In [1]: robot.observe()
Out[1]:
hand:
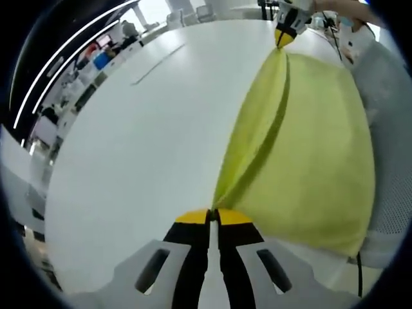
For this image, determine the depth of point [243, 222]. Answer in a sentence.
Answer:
Point [243, 222] has a depth from the camera of 8.4 cm.
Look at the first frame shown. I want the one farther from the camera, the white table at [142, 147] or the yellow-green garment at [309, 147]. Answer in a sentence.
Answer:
Of the pair the white table at [142, 147] and the yellow-green garment at [309, 147], the one farther out is the white table.
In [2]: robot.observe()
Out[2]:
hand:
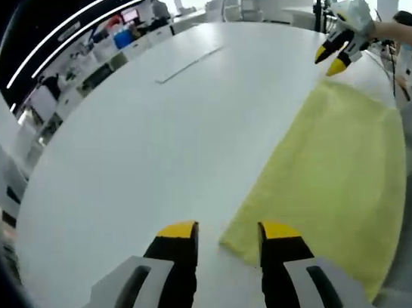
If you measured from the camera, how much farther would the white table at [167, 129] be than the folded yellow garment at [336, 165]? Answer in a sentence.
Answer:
Compared with the folded yellow garment at [336, 165], the white table at [167, 129] is farther from the lens by 12.9 cm.
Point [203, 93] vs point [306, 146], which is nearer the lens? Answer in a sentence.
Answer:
The nearer to the camera, of point [203, 93] and point [306, 146], is point [306, 146].
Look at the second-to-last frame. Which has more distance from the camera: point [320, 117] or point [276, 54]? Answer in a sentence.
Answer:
Of point [276, 54] and point [320, 117], the more distant from the viewpoint is point [276, 54].
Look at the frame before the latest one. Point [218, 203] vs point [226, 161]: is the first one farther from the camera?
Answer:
nope
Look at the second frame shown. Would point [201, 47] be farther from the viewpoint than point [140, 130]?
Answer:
yep
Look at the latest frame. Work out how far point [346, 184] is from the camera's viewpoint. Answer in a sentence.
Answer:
From the lens, point [346, 184] is about 13.2 cm away.
